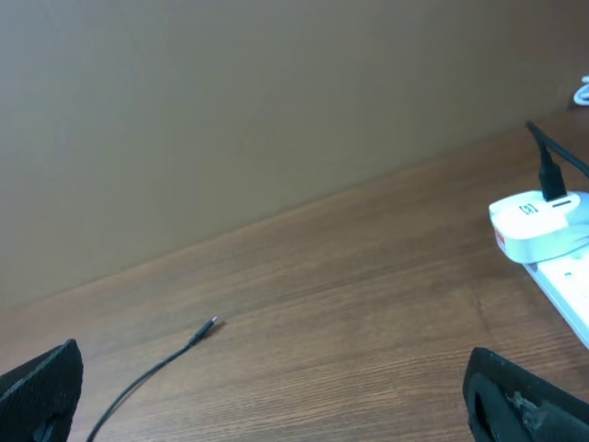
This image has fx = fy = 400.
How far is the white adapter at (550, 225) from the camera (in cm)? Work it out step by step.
Real span: about 5.0 cm
Endpoints: (540, 192), (559, 254)
Span in the image = sqrt((559 - 540)^2 + (254 - 192)^2) = 65 px
Depth = focal length * real span / span in the image = 400 * 5.0 / 65 = 30.8 cm
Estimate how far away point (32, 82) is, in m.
0.58
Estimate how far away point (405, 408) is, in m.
0.27
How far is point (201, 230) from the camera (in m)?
0.67
